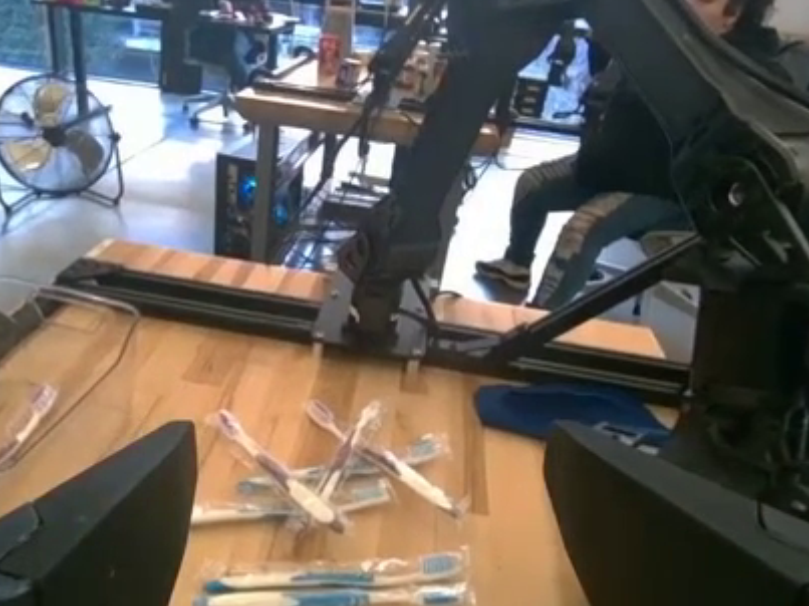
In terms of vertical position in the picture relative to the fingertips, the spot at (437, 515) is further down.
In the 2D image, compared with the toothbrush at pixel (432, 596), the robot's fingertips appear higher.
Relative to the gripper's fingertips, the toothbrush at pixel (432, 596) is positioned 7 cm right, 28 cm down and 27 cm forward.
